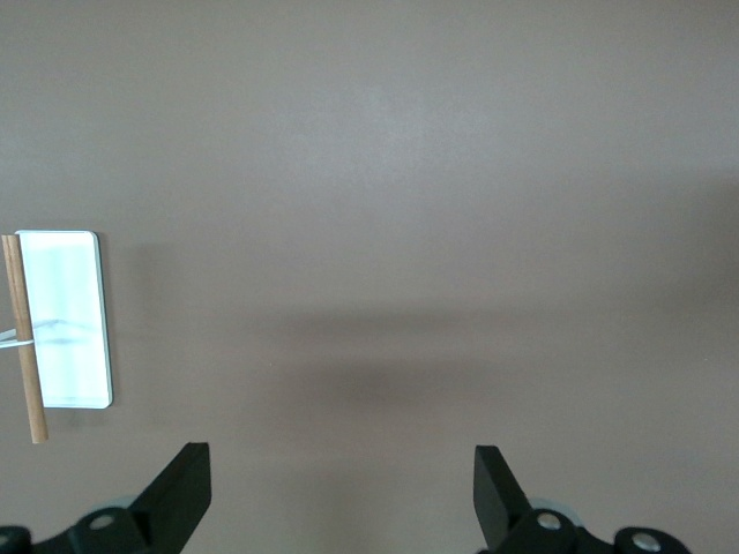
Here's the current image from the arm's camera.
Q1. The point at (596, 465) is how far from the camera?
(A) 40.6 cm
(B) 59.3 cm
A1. B

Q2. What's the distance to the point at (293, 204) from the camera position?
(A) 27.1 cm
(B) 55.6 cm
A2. B

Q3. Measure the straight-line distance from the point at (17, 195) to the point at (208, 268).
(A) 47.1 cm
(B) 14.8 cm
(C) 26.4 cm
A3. C

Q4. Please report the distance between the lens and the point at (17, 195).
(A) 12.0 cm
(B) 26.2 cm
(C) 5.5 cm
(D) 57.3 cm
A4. D

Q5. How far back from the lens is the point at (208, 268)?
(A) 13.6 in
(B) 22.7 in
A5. B

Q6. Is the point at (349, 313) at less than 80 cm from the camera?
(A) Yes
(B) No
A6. A

